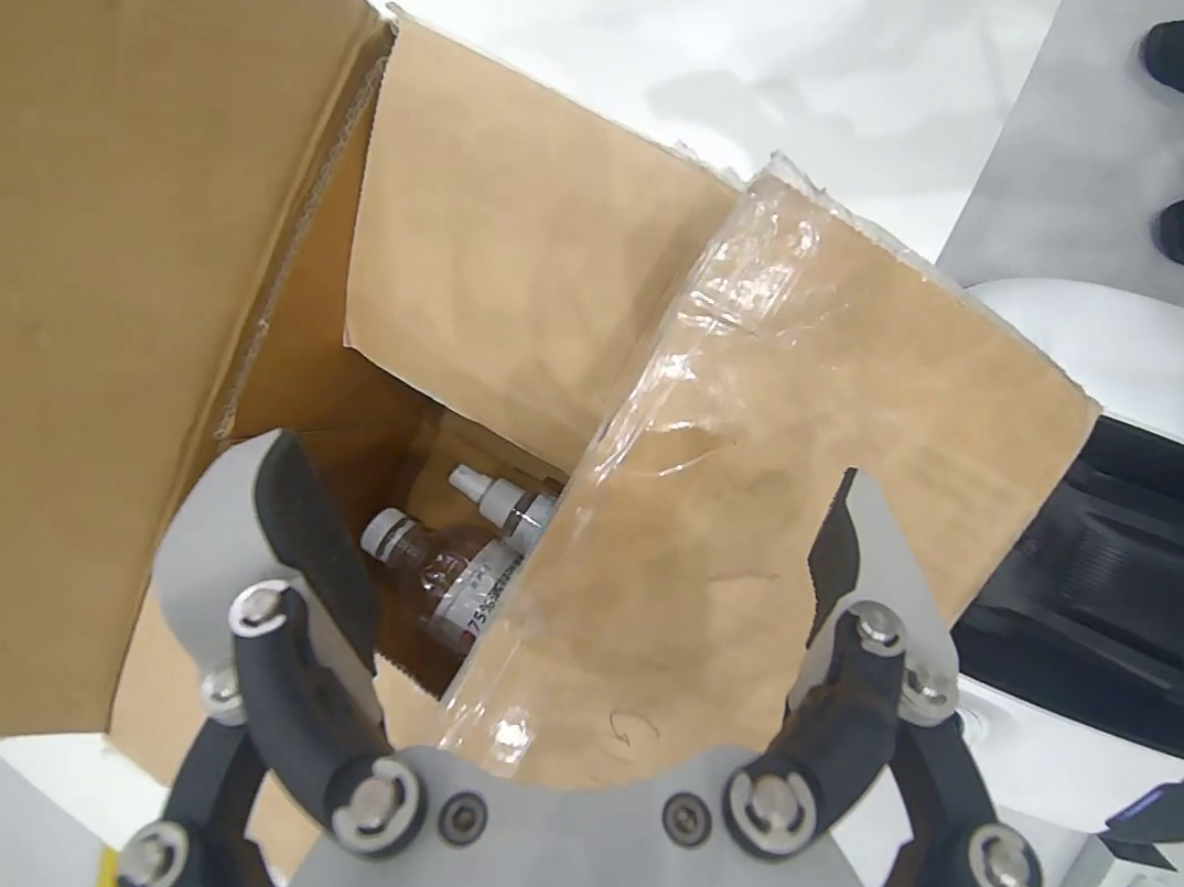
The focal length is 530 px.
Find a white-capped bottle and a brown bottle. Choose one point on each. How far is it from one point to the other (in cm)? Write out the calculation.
White-capped bottle: at (519, 514), depth ≈ 28.5 cm
Brown bottle: at (451, 577), depth ≈ 28.4 cm
Offset in the image plane ≈ 5.1 cm
Depth offset = 28.5 − 28.4 = 0.1 cm
Straight-line distance = √(offset in the image plane² + depth offset²) = √(5.1² + 0.1²) = 5.1 cm
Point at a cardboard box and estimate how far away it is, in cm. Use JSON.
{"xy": [186, 299], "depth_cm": 16.9}
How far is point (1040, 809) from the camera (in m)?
0.558
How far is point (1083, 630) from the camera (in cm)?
56.9
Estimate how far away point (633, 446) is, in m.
0.153
